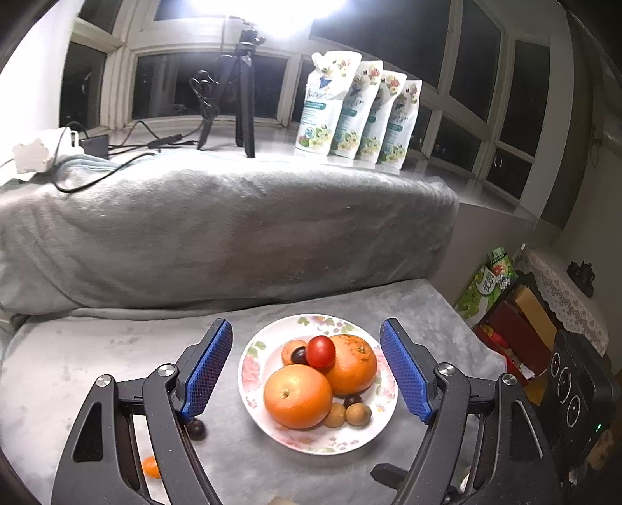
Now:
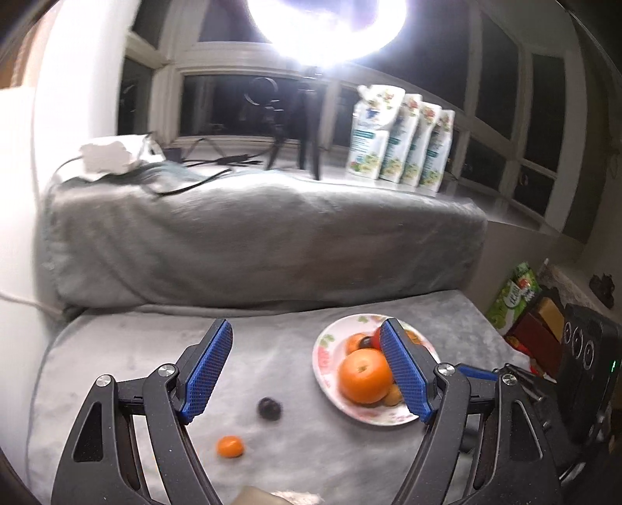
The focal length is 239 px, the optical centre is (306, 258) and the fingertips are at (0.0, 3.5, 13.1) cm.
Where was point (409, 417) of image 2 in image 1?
[353, 444]
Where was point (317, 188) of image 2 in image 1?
[242, 167]
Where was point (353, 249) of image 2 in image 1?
[289, 238]
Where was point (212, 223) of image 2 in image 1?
[120, 218]
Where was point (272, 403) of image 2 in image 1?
[195, 421]
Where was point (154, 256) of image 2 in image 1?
[73, 259]
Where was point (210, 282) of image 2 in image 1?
[131, 282]
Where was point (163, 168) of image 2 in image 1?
[77, 161]
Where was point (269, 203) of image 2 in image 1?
[181, 190]
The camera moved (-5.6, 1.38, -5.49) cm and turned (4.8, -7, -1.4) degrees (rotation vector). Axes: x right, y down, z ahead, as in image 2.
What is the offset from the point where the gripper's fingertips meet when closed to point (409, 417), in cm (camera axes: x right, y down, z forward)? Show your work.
Same point in image 1: (353, 444)
Lens distortion: too large to triangulate
Estimated depth ≈ 21.1 cm
Right of the camera ≈ 11.8 cm
Down from the camera ≈ 18.3 cm
From the fingertips = (right, down, depth) - fingertips = (11.8, 18.3, 21.1) - (0.0, 3.5, 13.1) = (11.8, 14.8, 8.0) cm
Would closing now pinch that exact spot? no
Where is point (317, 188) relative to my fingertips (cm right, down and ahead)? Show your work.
Same point in image 1: (242, 167)
Lens distortion: too large to triangulate
Estimated depth ≈ 31.5 cm
Right of the camera ≈ 1.5 cm
Down from the camera ≈ -9.5 cm
From the fingertips = (right, down, depth) - fingertips = (1.5, -9.5, 31.5) - (0.0, 3.5, 13.1) = (1.5, -13.0, 18.4) cm
Would closing now pinch that exact spot? no
